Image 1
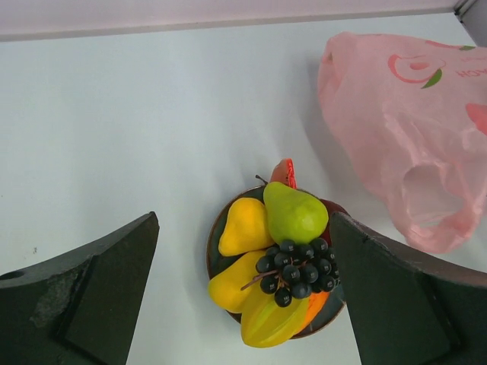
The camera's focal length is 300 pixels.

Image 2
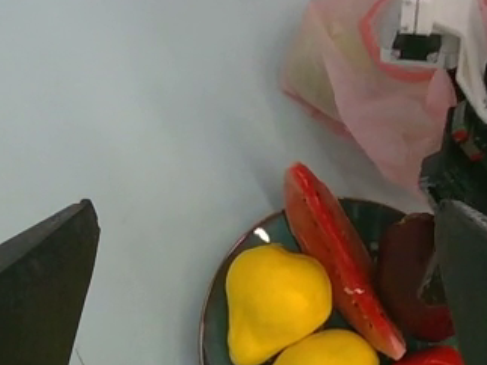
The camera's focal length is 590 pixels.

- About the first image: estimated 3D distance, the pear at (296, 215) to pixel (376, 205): 23.6 centimeters
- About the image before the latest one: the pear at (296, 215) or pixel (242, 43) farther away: pixel (242, 43)
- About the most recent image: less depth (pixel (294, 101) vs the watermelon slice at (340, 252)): the watermelon slice at (340, 252)
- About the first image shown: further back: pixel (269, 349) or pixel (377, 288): pixel (269, 349)
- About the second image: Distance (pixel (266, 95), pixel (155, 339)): 23.2 centimeters
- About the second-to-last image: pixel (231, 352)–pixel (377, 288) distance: 34.9 centimeters
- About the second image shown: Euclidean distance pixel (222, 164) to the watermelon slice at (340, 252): 14.7 centimeters
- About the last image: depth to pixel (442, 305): 36.5 centimeters
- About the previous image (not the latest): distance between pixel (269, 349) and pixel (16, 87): 55.3 centimeters
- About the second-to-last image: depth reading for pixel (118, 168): 45.1 centimeters
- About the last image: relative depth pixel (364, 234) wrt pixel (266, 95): -7.7 centimeters
